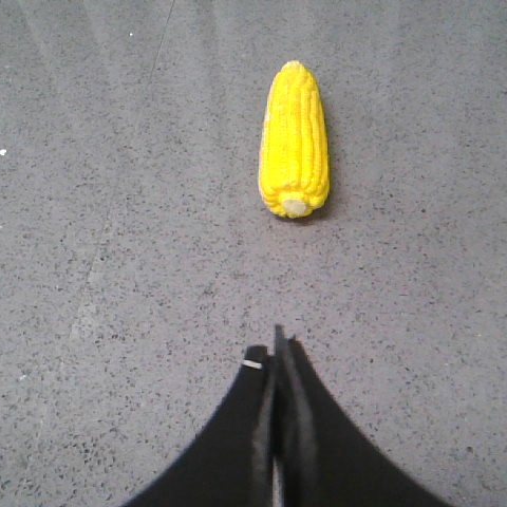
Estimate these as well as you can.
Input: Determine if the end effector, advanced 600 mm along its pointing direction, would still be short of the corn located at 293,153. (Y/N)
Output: N.
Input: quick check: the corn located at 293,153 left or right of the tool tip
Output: right
